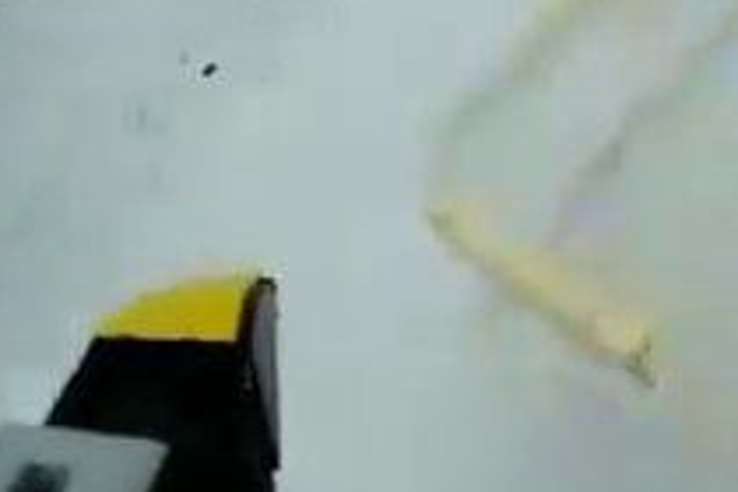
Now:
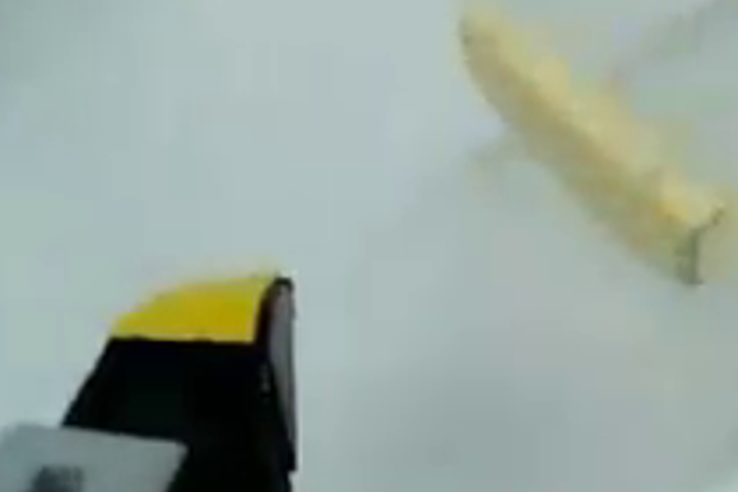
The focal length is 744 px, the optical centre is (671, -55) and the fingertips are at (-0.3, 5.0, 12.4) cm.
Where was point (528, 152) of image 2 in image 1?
[506, 304]
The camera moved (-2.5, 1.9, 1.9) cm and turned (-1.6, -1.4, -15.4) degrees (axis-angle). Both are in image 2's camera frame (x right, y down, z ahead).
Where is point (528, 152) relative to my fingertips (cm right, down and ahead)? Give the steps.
Match in image 1: (506, 304)
Lens distortion: too large to triangulate
Depth ~ 19.6 cm
Right of the camera ~ -3.9 cm
Down from the camera ~ 5.7 cm
Offset = (right, down, depth) - fingertips = (-3.9, 5.7, 19.6) - (-0.3, 5.0, 12.4) = (-3.6, 0.7, 7.2) cm
Between the fingers? no
